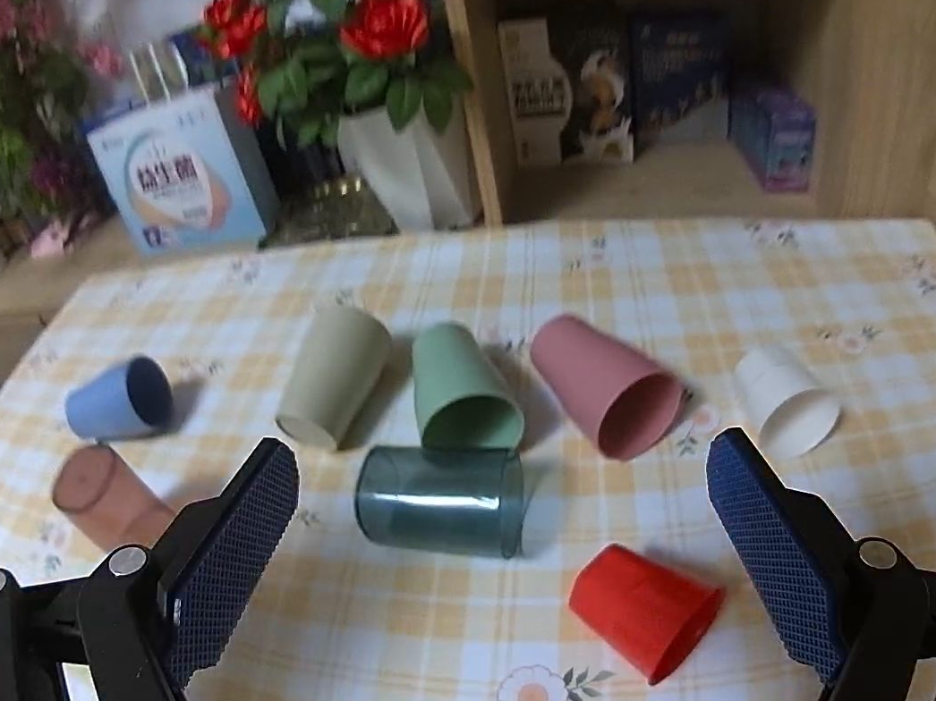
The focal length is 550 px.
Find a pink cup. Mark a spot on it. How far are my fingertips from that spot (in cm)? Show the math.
Where the fingertips would meet: pixel (502, 450), depth ≈ 12.9 cm
Pink cup: pixel (613, 392), depth ≈ 33.2 cm
Ahead = object depth - fingertip depth = 33.2 - 12.9 = 20.3 cm
Right of the fingertips ≈ 7.0 cm
Down from the fingertips ≈ 2.2 cm
Straight-line distance = sqrt(ahead^2 + right^2 + down^2) = sqrt(20.3^2 + 7.0^2 + 2.2^2) = 21.6 cm
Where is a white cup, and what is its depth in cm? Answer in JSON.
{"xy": [792, 413], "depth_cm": 34.3}
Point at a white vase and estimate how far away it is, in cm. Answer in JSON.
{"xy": [419, 174], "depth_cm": 61.2}
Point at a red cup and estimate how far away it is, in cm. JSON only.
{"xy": [648, 611], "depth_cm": 23.1}
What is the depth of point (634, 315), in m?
0.487
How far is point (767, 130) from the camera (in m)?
0.628
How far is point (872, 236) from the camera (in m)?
0.524
